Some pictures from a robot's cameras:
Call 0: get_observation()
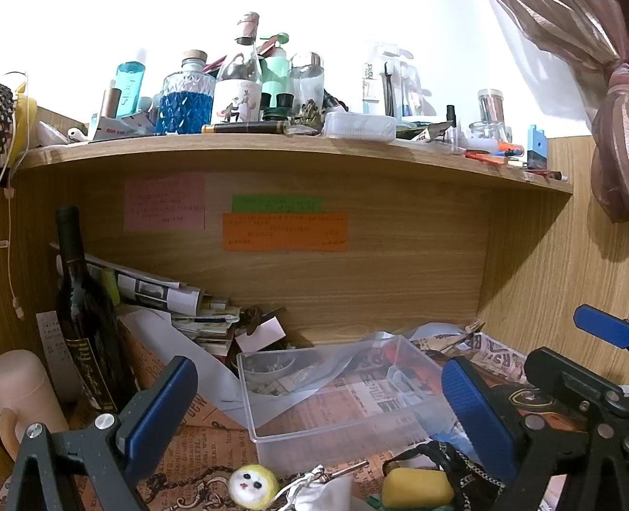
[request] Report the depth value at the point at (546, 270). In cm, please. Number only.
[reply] 38.9
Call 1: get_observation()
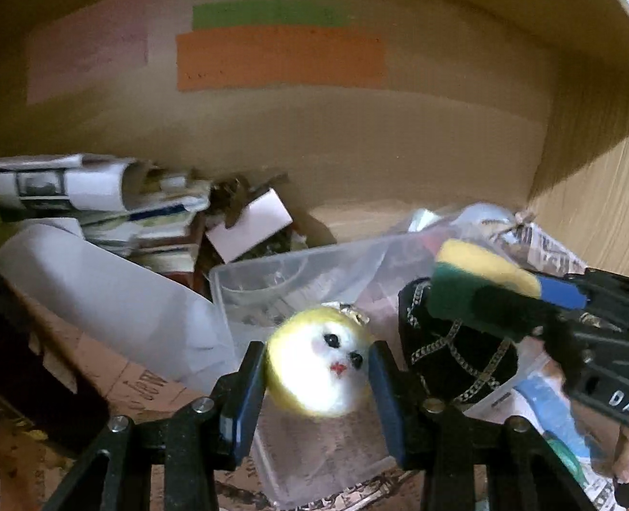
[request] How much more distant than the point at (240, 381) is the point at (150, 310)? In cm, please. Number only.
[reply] 9.8
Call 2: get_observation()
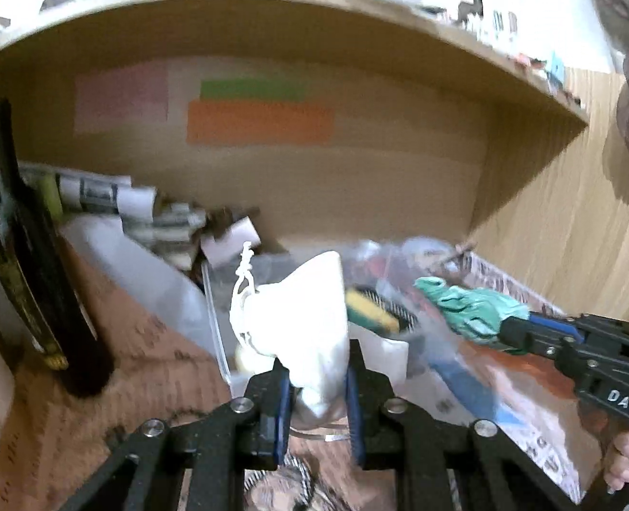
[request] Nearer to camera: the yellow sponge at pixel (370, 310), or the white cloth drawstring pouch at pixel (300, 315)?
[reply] white cloth drawstring pouch
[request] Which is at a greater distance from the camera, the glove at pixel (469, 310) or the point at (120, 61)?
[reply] point at (120, 61)
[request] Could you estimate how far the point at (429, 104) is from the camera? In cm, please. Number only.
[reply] 41.6
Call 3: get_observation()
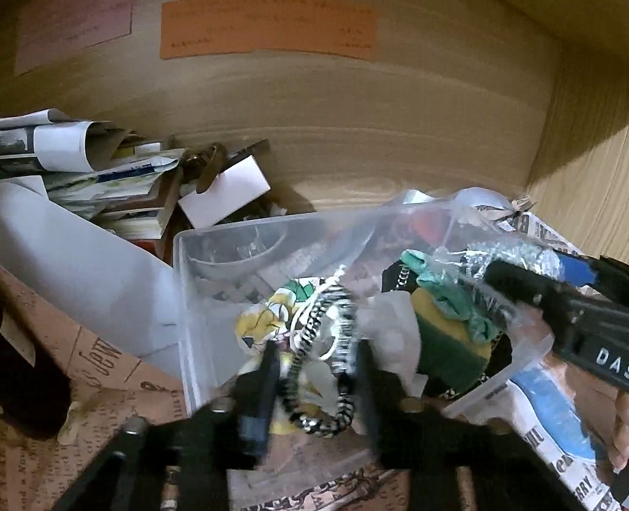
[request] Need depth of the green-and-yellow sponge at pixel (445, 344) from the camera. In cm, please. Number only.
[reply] 15.1
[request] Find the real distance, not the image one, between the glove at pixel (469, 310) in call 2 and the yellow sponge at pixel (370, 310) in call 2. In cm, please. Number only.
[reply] 11.5
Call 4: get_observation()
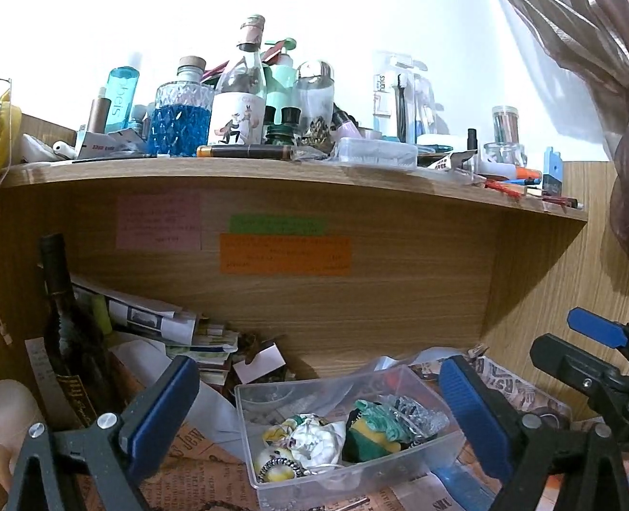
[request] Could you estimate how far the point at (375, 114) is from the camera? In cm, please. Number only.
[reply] 40.2
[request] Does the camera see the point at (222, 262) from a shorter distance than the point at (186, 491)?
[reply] No
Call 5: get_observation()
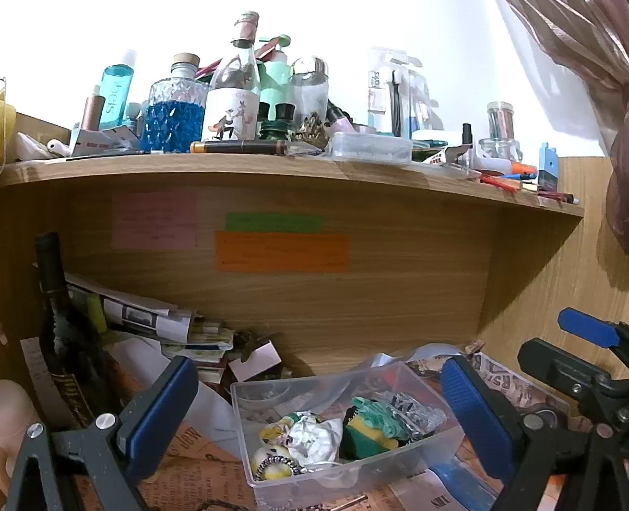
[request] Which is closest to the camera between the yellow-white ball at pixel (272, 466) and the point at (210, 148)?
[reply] point at (210, 148)
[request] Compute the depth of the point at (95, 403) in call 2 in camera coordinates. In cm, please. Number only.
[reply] 20.0
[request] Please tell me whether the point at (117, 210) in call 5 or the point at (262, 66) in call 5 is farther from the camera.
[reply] point at (117, 210) in call 5
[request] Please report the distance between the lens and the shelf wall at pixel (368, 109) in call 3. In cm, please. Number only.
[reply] 28.5
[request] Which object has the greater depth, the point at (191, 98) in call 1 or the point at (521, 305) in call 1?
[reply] point at (191, 98) in call 1
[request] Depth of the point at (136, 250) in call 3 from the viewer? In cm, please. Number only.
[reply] 17.4
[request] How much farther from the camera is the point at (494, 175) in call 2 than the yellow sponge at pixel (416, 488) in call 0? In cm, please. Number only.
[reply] 29.5
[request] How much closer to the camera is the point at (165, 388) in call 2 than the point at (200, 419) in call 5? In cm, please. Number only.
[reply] 7.0
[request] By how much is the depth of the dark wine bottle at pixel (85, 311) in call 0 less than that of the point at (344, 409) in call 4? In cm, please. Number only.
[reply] 17.9
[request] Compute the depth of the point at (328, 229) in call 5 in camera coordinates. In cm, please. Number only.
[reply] 45.8
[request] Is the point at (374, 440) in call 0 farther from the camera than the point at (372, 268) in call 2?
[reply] No
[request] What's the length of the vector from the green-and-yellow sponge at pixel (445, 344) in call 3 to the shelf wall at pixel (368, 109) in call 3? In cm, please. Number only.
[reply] 24.7
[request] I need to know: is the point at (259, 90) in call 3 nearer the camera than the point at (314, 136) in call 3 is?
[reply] Yes
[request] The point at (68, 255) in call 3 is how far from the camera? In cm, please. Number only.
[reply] 13.7
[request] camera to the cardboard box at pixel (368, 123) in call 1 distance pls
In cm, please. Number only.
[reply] 29.6
